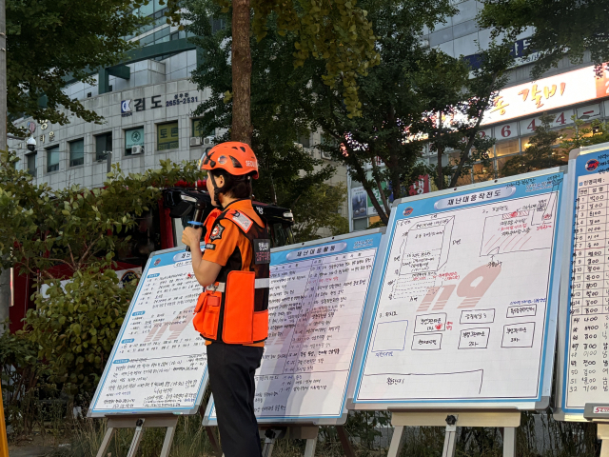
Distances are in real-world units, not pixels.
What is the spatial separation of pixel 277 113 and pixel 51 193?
38.6 feet

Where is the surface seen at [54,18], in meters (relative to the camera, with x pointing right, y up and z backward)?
(-5.13, 4.31, -14.17)

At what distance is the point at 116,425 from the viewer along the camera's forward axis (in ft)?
17.7

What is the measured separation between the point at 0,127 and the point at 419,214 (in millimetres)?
6711

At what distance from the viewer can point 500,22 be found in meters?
18.9

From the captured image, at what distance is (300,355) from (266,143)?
52.8 feet

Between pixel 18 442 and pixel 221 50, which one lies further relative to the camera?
pixel 221 50

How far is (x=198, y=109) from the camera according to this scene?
20797 mm

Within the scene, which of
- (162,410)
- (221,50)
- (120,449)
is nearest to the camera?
(162,410)

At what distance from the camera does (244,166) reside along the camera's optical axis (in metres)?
4.05

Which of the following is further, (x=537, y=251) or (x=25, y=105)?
(x=25, y=105)

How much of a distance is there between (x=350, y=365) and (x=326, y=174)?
57.0 ft

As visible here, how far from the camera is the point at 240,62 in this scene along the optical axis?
23.3 feet

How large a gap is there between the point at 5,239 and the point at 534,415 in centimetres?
562

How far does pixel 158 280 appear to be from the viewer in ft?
19.1

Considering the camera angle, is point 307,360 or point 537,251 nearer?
point 537,251

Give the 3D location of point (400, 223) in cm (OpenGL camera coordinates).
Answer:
(60, 3, -433)

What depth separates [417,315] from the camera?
12.8ft

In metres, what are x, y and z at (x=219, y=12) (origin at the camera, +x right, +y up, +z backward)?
(-2.36, 5.97, -19.12)

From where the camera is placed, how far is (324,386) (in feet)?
13.8

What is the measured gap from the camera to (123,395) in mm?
5359

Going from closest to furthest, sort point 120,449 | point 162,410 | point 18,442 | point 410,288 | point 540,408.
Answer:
point 540,408, point 410,288, point 162,410, point 120,449, point 18,442

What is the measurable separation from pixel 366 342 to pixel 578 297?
124cm
